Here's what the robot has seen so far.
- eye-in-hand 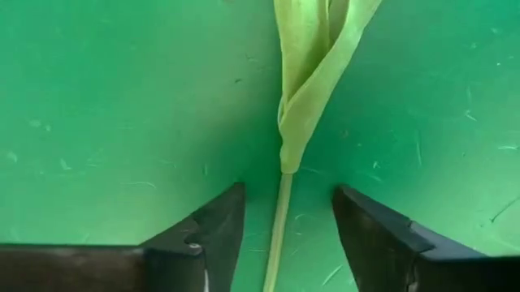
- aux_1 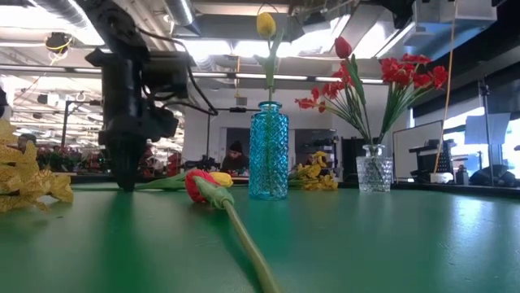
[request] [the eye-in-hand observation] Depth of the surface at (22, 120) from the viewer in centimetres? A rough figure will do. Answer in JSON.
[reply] {"result_cm": 10}
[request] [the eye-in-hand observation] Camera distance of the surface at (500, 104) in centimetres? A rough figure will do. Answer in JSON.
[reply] {"result_cm": 9}
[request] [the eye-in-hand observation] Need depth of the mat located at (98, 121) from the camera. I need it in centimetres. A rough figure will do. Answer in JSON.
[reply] {"result_cm": 10}
